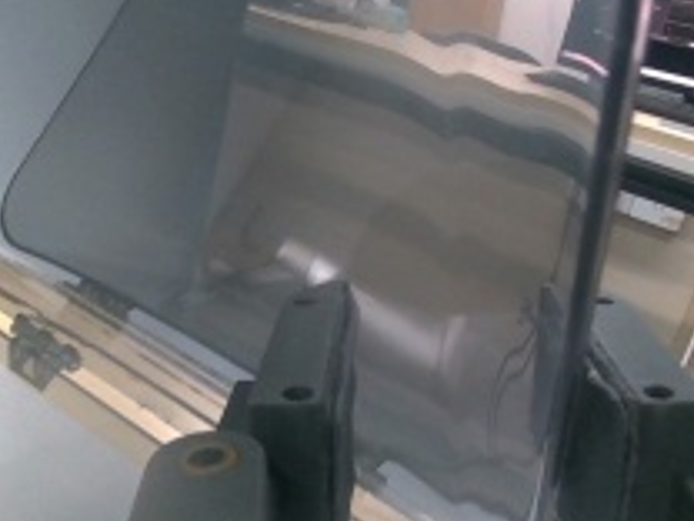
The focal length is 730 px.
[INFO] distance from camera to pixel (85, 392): 0.217 m
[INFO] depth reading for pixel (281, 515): 0.074 m
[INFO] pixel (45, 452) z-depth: 0.239 m
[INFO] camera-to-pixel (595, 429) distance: 0.079 m
